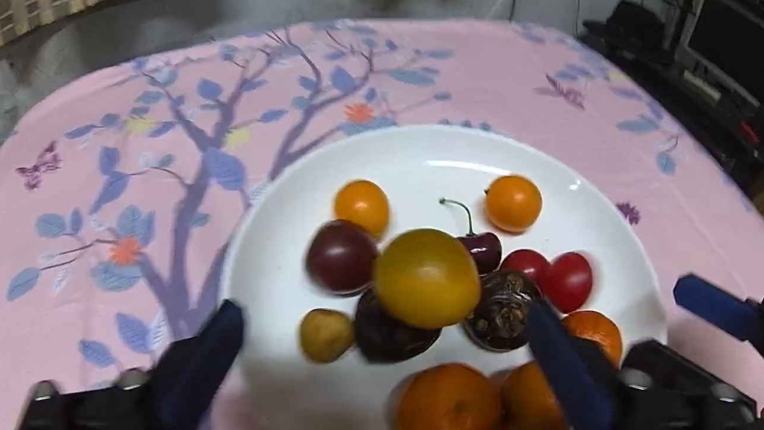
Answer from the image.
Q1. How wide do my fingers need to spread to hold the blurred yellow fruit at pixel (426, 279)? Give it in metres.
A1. In reality, the blurred yellow fruit at pixel (426, 279) is 0.038 m wide.

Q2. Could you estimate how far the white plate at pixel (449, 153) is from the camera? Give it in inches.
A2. Along the camera's viewing axis, the white plate at pixel (449, 153) is 10.7 in out.

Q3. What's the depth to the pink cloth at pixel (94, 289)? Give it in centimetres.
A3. The camera is separated from the pink cloth at pixel (94, 289) by 18.5 cm.

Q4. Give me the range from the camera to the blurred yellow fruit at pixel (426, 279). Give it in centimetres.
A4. Along the camera's viewing axis, the blurred yellow fruit at pixel (426, 279) is 12.3 cm out.

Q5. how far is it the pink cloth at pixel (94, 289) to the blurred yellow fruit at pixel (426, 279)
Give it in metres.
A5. Straight-line distance, the pink cloth at pixel (94, 289) to the blurred yellow fruit at pixel (426, 279): 0.224 m.

